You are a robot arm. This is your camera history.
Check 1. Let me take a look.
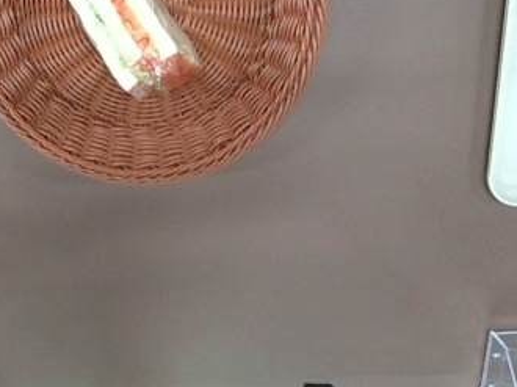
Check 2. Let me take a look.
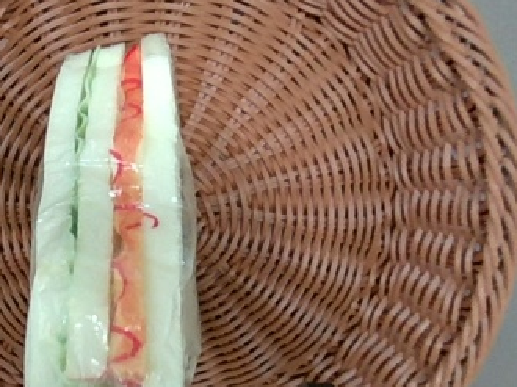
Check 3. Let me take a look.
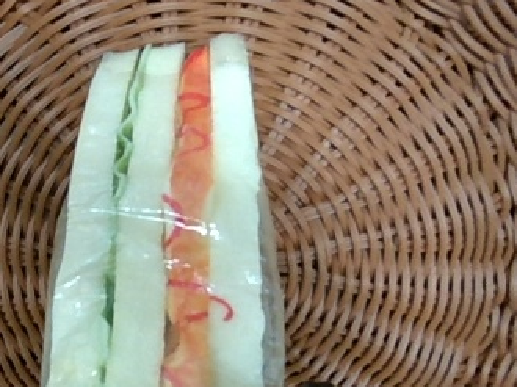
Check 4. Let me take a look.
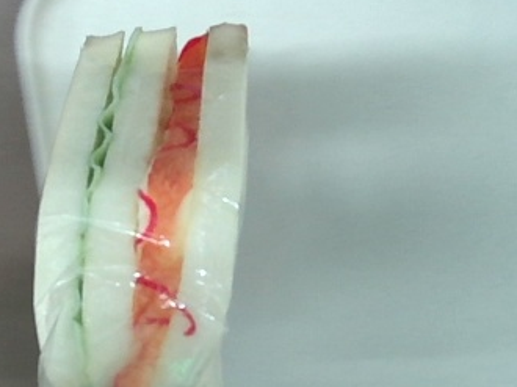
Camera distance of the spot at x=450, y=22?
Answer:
Along the camera's viewing axis, the spot at x=450, y=22 is 263 mm out.
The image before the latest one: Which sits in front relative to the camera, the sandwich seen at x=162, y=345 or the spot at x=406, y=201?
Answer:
Looking at the sandwich seen at x=162, y=345 and the spot at x=406, y=201, what sits nearer the lens is the sandwich seen at x=162, y=345.
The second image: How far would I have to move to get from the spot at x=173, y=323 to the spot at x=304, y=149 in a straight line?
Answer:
A string stretched from the spot at x=173, y=323 to the spot at x=304, y=149 would measure 121 mm.
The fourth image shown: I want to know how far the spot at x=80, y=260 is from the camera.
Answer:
Relative to the camera, the spot at x=80, y=260 sits at a depth of 124 mm.
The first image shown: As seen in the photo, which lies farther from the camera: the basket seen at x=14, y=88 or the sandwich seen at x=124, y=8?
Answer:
Ranking the basket seen at x=14, y=88 and the sandwich seen at x=124, y=8 by depth, the farther comes out as the basket.
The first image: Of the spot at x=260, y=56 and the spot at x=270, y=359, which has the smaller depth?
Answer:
In the comparison between the spot at x=260, y=56 and the spot at x=270, y=359, the closer to the camera is the spot at x=260, y=56.
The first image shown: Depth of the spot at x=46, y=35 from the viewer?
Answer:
The spot at x=46, y=35 appears at a camera distance of 505 mm.
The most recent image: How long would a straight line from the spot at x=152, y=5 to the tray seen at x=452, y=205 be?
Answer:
distance from the spot at x=152, y=5 to the tray seen at x=452, y=205 is roughly 160 mm
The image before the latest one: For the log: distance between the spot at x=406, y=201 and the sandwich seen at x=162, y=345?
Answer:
The distance separating the spot at x=406, y=201 and the sandwich seen at x=162, y=345 is roughly 118 mm.
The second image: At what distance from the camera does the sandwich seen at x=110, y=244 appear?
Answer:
Relative to the camera, the sandwich seen at x=110, y=244 sits at a depth of 196 mm.
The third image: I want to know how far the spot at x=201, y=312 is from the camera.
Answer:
The camera sees the spot at x=201, y=312 at a depth of 138 mm.
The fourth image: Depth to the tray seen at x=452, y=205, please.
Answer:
The tray seen at x=452, y=205 sits 290 mm from the camera.
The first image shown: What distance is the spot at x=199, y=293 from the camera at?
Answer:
The image puts the spot at x=199, y=293 at a depth of 632 mm.
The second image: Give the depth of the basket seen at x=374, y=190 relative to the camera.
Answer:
The camera sees the basket seen at x=374, y=190 at a depth of 291 mm.
